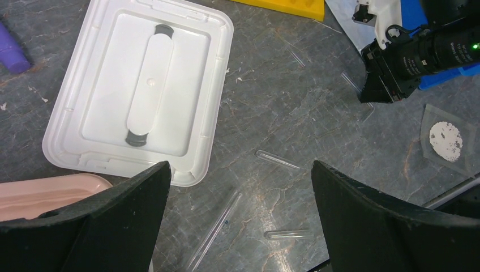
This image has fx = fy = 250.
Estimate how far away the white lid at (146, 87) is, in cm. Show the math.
Physical size ~ 22.2 cm
Edges: (66, 73), (219, 101)
Size in pixels = sqrt((219 - 66)**2 + (101 - 73)**2) = 156 px
Depth = focal length * physical size / size in pixels = 250 * 22.2 / 156 = 35.6 cm
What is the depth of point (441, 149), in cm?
49.3
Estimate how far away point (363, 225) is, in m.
0.085
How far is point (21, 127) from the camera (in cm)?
32.7
